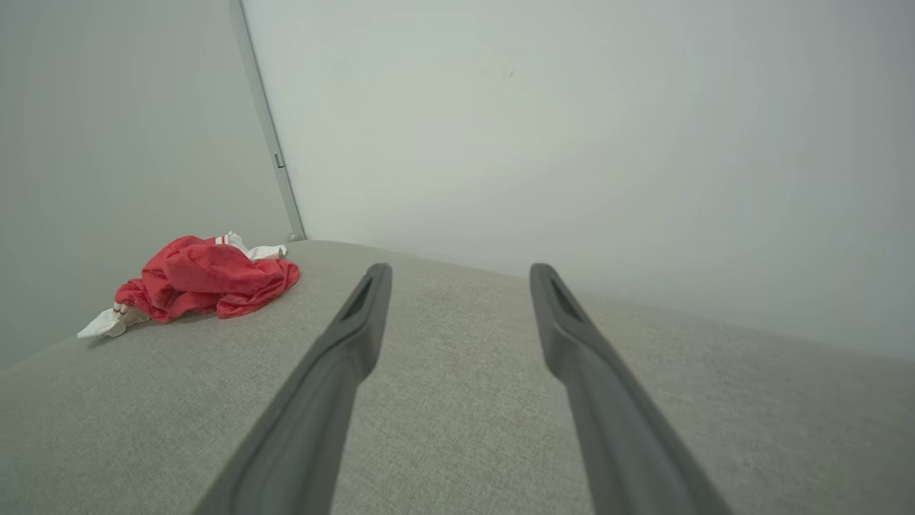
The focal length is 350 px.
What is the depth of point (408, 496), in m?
0.204
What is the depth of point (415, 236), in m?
0.793
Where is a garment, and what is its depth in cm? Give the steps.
Position in the image: (200, 279)
Edges: (178, 239), (190, 312)
Apparent span = sqrt((190 - 178)^2 + (312 - 239)^2) = 74 px
Physical span: about 8.6 cm
Distance = focal length * physical span / apparent span = 350 * 8.6 / 74 = 40.7 cm
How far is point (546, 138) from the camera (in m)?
0.553
